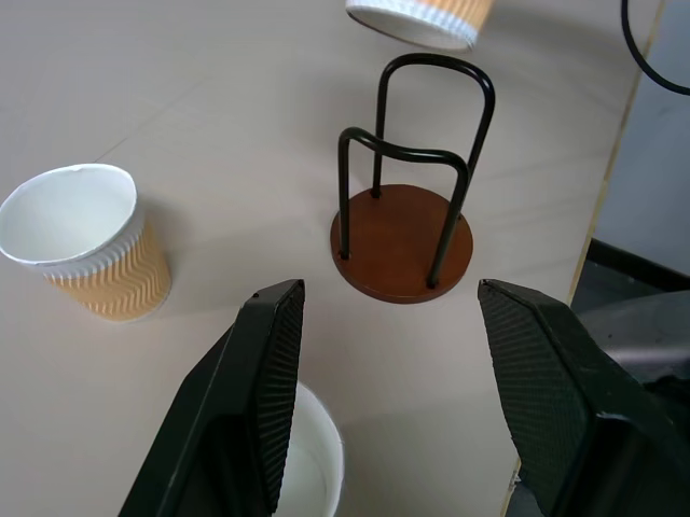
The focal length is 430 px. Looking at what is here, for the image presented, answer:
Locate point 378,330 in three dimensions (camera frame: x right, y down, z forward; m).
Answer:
(0.023, 0.047, 0.285)

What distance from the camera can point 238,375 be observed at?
66 millimetres

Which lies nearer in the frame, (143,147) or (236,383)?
(236,383)

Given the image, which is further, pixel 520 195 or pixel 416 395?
pixel 520 195

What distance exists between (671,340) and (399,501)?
26.5 cm

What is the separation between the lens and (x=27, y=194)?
0.238 metres

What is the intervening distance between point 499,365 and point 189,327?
9.46 inches

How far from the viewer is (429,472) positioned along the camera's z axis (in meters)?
0.237

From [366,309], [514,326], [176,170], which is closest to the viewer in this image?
[514,326]

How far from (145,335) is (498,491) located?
0.238m

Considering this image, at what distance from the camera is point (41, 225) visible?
0.801 feet

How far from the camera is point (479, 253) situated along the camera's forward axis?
31.5cm

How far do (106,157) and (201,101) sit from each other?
106 millimetres

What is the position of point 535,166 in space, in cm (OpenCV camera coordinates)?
(16.3, -8.1, 36.2)

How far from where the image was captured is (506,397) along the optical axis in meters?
0.089

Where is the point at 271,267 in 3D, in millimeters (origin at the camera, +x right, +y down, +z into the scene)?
(-54, 5, 314)

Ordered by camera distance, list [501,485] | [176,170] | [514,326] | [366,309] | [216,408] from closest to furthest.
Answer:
[216,408] < [514,326] < [501,485] < [366,309] < [176,170]

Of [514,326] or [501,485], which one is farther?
[501,485]

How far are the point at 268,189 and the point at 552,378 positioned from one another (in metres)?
0.313

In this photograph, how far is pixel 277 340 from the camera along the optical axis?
0.251 feet

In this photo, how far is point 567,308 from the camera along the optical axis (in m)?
0.078

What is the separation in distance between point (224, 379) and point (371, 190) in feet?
0.931

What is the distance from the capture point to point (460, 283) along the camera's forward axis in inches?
11.91
